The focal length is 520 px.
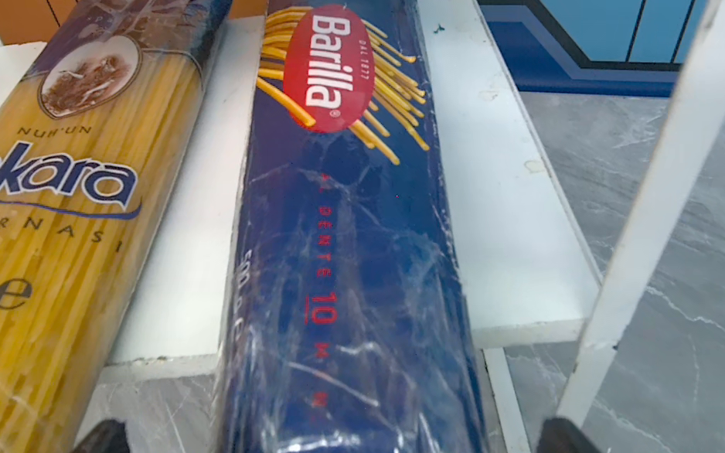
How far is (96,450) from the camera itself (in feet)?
0.278

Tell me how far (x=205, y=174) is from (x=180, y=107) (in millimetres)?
29

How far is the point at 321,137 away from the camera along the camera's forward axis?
0.502ft

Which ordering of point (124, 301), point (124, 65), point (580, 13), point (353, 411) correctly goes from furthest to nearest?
1. point (580, 13)
2. point (124, 65)
3. point (124, 301)
4. point (353, 411)

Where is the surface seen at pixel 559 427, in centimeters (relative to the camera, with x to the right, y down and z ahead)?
(3.3, 3.1, 9.5)

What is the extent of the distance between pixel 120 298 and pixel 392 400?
0.334 ft

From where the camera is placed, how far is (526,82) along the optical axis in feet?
1.675

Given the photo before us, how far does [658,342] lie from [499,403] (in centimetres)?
10.6

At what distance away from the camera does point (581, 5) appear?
0.448 m

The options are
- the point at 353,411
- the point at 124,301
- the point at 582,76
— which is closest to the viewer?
the point at 353,411

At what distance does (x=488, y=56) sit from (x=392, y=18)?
6.2 centimetres

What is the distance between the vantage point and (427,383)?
0.359 ft

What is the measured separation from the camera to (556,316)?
0.536 ft

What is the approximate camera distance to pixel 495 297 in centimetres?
16.9

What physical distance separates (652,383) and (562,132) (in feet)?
0.682

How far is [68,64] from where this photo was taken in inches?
8.44

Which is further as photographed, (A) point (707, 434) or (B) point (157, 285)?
(A) point (707, 434)

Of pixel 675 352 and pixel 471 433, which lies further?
pixel 675 352

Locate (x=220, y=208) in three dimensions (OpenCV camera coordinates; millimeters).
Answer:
(-55, -8, 201)

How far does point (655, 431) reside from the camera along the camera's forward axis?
0.998ft

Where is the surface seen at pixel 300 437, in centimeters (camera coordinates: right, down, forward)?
(-1.2, 3.7, 10.5)

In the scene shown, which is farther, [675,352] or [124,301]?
[675,352]

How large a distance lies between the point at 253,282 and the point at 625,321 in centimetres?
10.7
